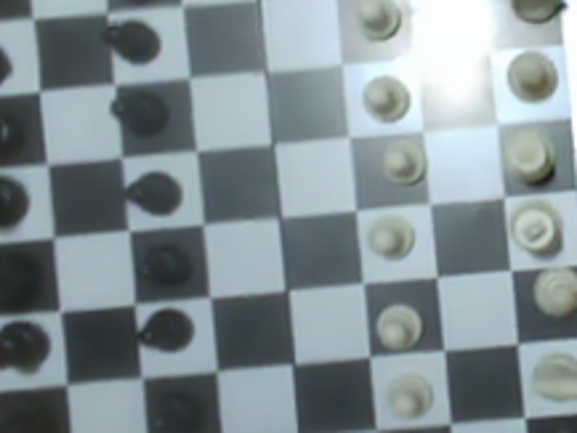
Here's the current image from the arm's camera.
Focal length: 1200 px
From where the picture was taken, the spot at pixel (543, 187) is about 35.5 cm away.
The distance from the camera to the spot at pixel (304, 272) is 37.1 cm.
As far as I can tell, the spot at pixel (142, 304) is 38.0 cm from the camera.
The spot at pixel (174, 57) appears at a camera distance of 37.7 cm.
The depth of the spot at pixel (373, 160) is 36.5 cm.
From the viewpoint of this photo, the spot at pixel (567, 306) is 35.0 cm away.
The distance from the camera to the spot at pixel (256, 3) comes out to 37.2 cm.
